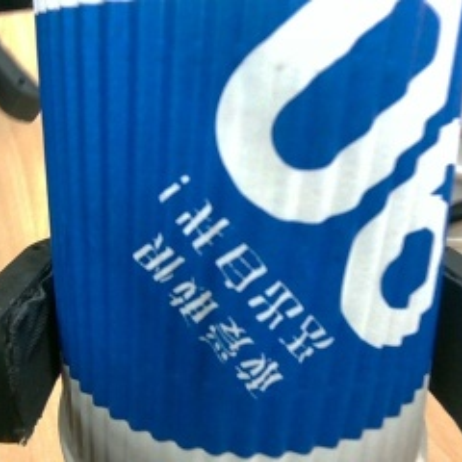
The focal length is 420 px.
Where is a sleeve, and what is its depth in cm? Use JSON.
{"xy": [243, 222], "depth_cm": 5.1}
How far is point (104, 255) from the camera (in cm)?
5.7
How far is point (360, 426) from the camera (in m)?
0.061
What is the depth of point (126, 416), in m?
0.063
